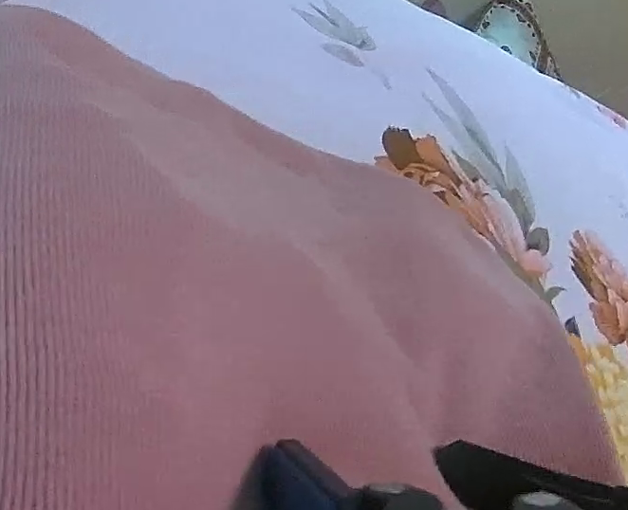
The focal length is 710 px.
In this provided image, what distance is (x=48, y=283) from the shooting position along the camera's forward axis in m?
0.139

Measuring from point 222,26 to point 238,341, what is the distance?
22.9cm

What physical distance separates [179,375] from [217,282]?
3.1cm

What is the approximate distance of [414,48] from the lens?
1.537ft

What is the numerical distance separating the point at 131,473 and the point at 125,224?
6.2cm

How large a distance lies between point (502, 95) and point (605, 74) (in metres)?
1.375

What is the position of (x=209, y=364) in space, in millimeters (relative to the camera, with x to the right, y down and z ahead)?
(-23, 24, 154)

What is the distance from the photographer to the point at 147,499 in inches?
4.95

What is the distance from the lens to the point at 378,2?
497 millimetres

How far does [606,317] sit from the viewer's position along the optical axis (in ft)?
1.364

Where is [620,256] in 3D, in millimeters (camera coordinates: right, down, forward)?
(233, -1, 496)

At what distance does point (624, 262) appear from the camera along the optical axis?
49.5cm

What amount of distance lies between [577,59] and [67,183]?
173.6cm

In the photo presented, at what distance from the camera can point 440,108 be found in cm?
43.8

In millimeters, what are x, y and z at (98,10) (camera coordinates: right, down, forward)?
(-92, -111, 294)

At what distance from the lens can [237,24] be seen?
356mm

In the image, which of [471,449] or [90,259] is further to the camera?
[471,449]

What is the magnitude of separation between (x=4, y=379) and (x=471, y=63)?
0.486m

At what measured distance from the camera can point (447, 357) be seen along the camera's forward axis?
0.216m
